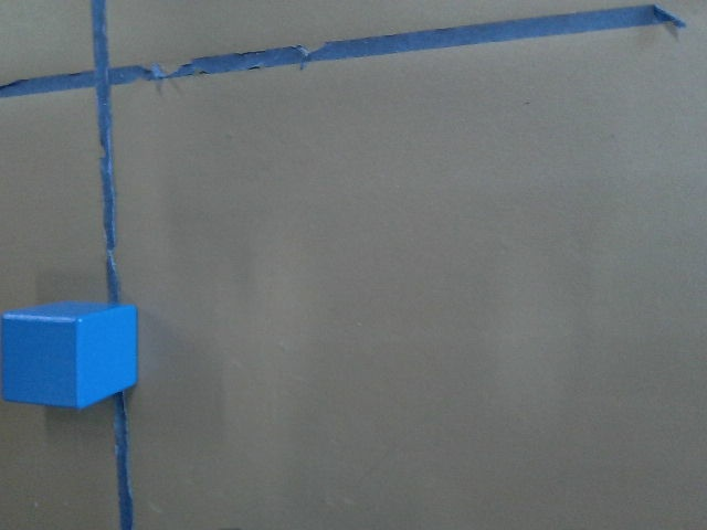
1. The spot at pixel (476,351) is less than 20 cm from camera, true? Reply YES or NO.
NO
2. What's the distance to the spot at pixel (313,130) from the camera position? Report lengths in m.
0.286 m
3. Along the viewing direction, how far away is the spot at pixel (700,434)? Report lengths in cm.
25.9 cm
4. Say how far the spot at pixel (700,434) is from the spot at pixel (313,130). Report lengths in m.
0.259 m
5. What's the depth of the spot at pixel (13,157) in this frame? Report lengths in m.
0.322 m
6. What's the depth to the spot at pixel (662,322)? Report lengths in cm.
25.9 cm
